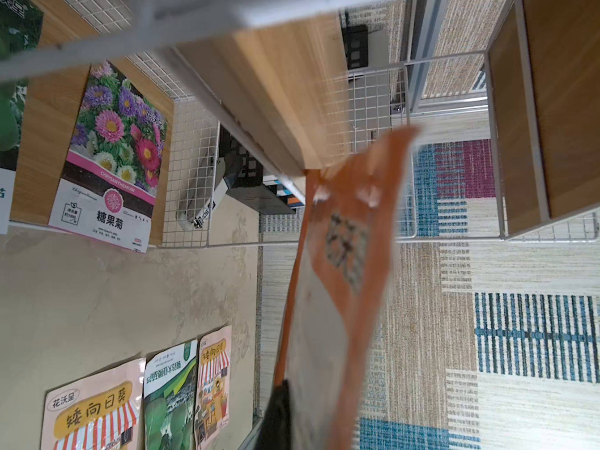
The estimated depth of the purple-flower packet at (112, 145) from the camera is thirty-two centimetres.
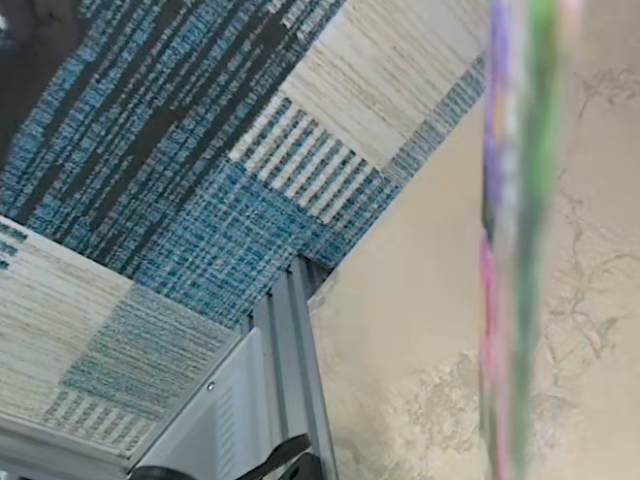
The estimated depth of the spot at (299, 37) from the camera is fifty-five centimetres.
